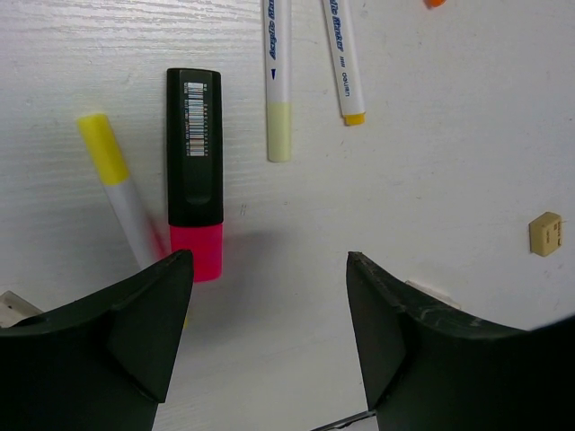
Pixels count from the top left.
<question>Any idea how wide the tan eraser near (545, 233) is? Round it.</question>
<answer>3 cm.</answer>
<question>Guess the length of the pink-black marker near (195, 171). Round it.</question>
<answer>10 cm.</answer>
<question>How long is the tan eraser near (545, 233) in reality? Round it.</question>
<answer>4 cm.</answer>
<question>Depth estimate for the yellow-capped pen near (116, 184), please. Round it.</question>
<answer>16 cm.</answer>
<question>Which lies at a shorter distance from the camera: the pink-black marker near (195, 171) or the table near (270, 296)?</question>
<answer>The pink-black marker.</answer>
